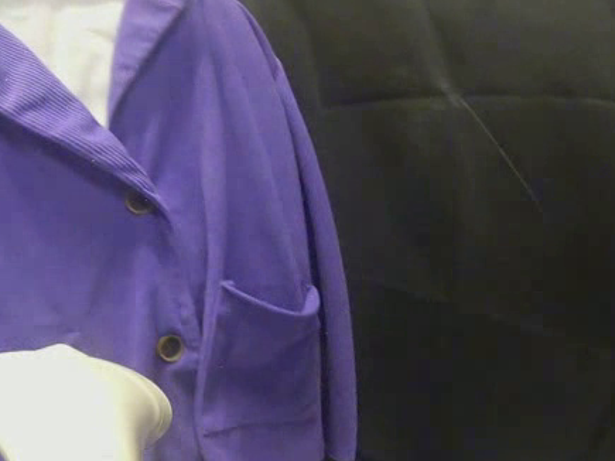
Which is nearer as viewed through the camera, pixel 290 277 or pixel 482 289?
pixel 290 277

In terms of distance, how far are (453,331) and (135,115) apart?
2.011ft

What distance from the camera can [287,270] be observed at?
36.9 cm

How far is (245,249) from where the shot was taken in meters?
0.35

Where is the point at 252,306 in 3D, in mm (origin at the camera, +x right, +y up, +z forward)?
(-40, -62, 329)

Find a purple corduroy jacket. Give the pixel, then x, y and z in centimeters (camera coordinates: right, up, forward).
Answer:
(64, 241), at (-16.7, -0.4, 29.2)

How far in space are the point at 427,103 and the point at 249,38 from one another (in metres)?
0.45

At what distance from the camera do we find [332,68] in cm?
90.4

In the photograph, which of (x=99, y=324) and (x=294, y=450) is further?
(x=294, y=450)

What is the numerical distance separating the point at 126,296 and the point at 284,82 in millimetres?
252

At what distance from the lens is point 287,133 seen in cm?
38.6

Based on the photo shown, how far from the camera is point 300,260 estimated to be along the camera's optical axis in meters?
0.38

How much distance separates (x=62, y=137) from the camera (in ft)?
0.89

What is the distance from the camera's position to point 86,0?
0.32 m

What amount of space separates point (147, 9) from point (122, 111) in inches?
4.34

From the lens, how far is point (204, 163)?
13.37 inches

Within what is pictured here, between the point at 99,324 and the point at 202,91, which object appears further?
the point at 202,91

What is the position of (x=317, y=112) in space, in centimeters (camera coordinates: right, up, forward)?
(4.1, 28.1, 95.9)
